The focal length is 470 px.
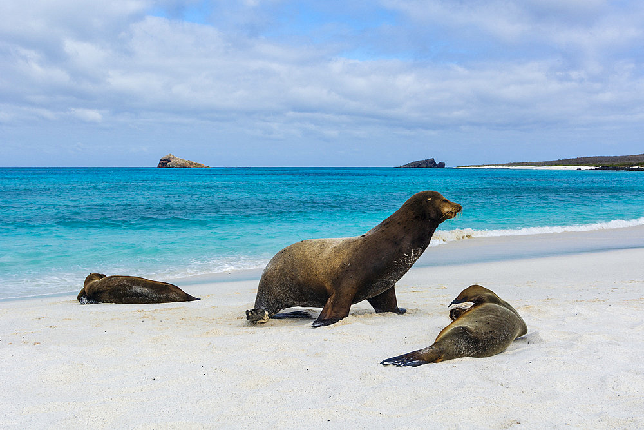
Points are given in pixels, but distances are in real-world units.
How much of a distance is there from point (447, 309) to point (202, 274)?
5.77 meters

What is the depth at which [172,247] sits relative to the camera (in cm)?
1326

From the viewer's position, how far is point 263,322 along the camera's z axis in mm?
5656

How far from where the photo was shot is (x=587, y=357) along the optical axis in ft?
12.2

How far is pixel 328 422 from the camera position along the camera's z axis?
269 centimetres

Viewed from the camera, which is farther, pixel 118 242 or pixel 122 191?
pixel 122 191

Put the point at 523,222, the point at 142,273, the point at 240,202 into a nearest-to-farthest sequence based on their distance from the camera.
1. the point at 142,273
2. the point at 523,222
3. the point at 240,202

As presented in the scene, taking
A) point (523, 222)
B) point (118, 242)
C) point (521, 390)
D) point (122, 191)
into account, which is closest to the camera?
point (521, 390)

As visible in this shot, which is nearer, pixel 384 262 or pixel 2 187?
pixel 384 262

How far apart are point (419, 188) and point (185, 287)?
46.9 metres

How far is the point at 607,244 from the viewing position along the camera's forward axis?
13078mm

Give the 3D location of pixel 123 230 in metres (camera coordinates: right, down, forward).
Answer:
(-7.21, 0.56, 17.11)

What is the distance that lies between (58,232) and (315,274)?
14.0m

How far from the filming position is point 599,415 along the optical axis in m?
2.66

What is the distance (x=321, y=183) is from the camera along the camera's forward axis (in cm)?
6481

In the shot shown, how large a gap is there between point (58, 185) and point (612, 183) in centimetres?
6370

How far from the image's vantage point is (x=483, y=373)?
3371 mm

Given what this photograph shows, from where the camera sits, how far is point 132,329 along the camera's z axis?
5.32 meters

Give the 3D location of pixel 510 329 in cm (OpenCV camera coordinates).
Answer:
(168, 102, 419)

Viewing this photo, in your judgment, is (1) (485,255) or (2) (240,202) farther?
(2) (240,202)

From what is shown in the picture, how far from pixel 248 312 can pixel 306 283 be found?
2.55 ft

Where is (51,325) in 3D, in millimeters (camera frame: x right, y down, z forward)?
(-3239, 1328, 5637)

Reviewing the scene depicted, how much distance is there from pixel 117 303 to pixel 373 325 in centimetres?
459
